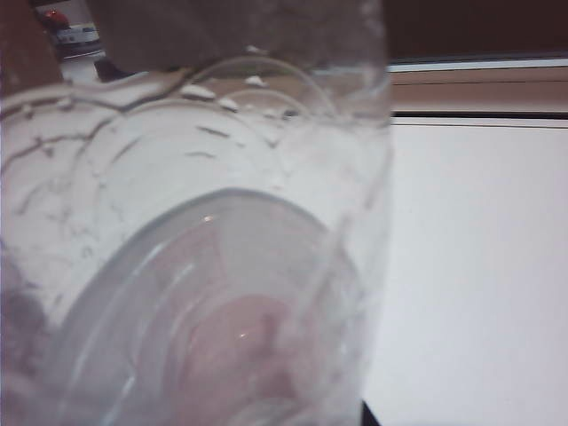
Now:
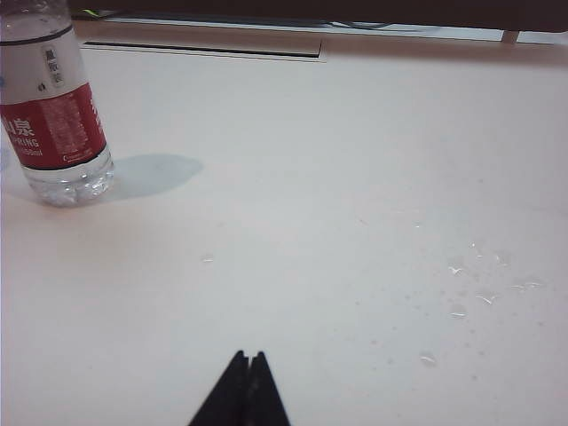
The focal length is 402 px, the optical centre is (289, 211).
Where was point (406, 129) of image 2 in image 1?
out of view
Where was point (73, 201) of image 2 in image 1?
out of view
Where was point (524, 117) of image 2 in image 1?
out of view
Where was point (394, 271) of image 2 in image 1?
out of view
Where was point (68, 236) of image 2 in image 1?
out of view
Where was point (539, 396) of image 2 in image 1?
out of view
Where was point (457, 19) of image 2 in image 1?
out of view
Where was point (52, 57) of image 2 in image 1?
out of view
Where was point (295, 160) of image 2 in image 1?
out of view
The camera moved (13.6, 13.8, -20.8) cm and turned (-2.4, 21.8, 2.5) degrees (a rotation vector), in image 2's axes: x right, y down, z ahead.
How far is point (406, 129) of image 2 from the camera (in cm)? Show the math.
In image 1: out of view, so can't triangulate
Depth ~ 44.1 cm
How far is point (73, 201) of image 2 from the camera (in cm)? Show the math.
In image 1: out of view, so can't triangulate
Depth ~ 32.0 cm
